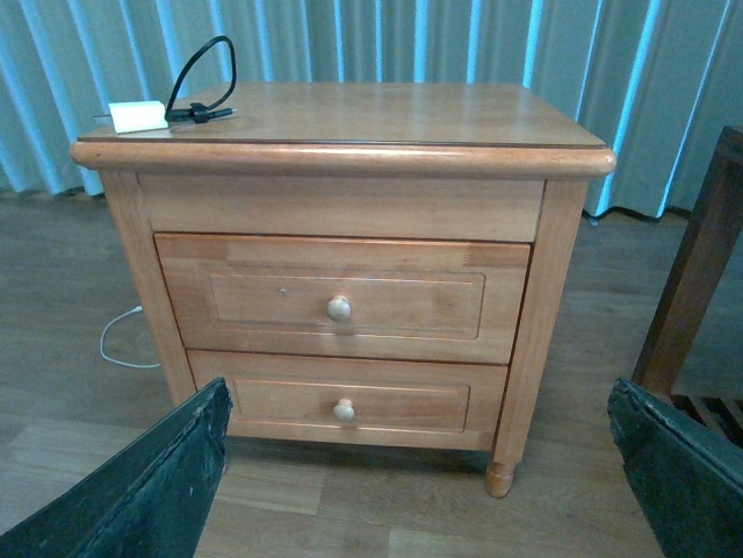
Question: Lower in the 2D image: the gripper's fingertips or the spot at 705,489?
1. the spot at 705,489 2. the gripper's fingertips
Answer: 1

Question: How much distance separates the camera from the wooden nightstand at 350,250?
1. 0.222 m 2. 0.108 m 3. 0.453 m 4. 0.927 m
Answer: 3

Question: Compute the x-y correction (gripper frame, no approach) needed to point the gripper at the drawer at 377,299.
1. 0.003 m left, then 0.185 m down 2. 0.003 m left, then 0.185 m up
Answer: 1

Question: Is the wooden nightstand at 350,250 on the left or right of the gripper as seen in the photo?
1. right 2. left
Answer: 2

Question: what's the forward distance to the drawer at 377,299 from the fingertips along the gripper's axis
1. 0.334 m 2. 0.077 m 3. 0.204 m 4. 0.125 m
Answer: 1

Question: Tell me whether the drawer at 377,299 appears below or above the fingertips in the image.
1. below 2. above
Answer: 2

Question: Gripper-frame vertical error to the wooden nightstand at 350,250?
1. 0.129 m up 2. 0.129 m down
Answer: 2

